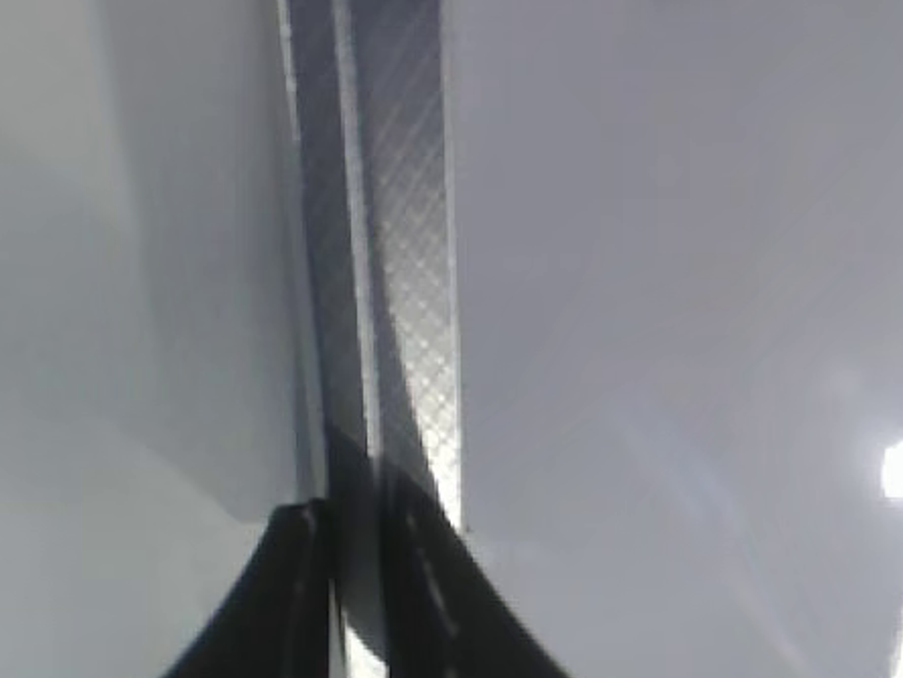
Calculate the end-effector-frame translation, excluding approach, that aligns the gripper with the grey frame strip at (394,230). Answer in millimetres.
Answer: 3 millimetres right, then 44 millimetres up.
